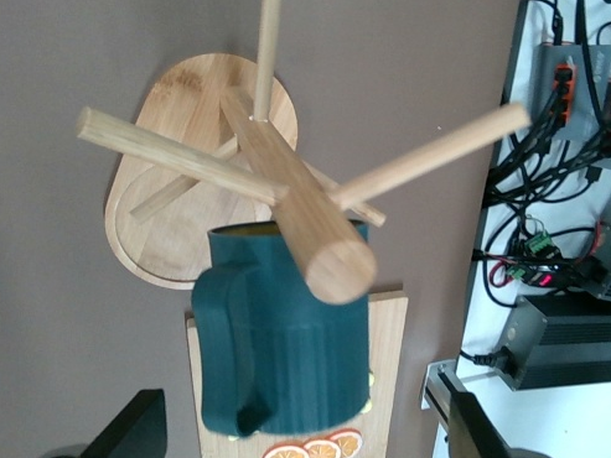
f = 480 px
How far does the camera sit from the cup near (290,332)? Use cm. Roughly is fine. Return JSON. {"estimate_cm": 21}
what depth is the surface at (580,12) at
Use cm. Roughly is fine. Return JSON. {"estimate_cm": 42}
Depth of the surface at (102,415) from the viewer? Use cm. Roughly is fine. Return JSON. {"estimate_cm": 51}
